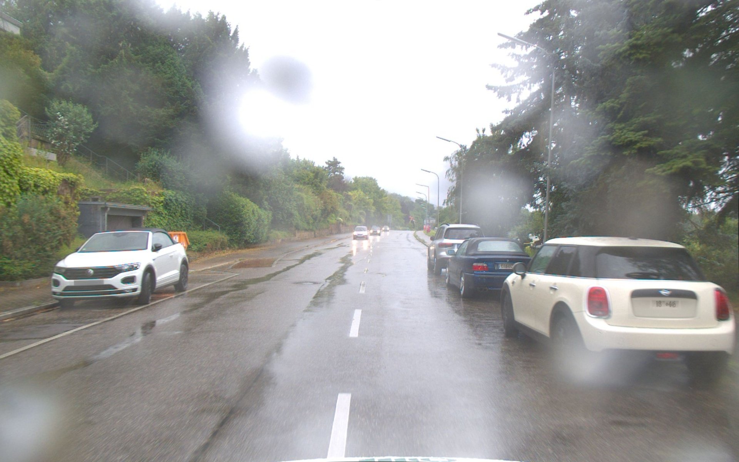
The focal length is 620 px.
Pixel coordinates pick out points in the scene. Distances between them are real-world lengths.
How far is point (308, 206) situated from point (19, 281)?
46.1 meters

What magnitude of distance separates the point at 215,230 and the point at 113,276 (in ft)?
79.0

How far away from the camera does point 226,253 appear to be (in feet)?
109

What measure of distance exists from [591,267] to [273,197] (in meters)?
37.9

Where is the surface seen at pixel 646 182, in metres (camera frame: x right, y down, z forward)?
(5.07, -0.80, 11.65)

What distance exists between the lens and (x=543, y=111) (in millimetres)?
29573

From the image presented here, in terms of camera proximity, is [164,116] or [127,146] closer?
[164,116]

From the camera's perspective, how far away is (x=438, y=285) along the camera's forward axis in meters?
16.7

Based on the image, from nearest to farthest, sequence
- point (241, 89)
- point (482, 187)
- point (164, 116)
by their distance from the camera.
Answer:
point (164, 116)
point (241, 89)
point (482, 187)

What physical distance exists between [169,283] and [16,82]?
1082 inches

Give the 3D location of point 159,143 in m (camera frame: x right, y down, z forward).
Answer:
(-11.77, -4.32, 33.81)

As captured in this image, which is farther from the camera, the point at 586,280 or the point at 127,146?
the point at 127,146

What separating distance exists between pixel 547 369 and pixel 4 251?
1384 cm

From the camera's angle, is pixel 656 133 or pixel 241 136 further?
pixel 241 136

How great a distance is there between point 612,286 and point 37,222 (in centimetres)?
1455

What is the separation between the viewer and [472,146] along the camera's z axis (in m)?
71.4

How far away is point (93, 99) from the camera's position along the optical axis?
32854mm

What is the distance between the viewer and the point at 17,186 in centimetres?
1779

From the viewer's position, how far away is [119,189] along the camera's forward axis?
28.7 m

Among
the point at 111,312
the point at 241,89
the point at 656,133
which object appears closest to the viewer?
the point at 111,312

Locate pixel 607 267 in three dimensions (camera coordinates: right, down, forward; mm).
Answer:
(2340, 390, 6270)

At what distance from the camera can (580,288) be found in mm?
6457

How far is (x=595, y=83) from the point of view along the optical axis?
61.7 ft
